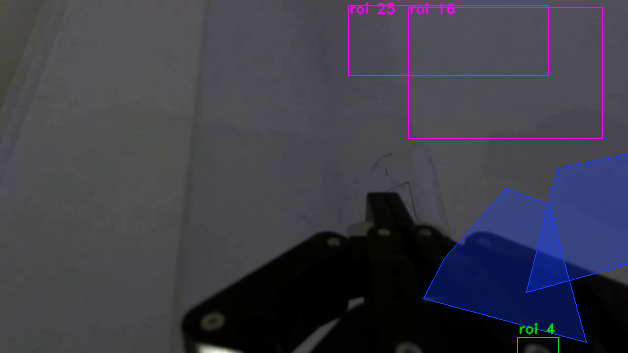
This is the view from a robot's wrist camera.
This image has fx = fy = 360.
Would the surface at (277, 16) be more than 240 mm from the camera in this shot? yes
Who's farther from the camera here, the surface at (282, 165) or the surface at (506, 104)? surface at (282, 165)
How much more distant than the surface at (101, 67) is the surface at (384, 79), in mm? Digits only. 105
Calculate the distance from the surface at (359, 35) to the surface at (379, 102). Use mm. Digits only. 88
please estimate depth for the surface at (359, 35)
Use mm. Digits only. 354
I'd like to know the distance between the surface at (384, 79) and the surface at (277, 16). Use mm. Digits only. 128
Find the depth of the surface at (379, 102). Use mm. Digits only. 309
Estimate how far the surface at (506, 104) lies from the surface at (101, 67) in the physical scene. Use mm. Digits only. 243
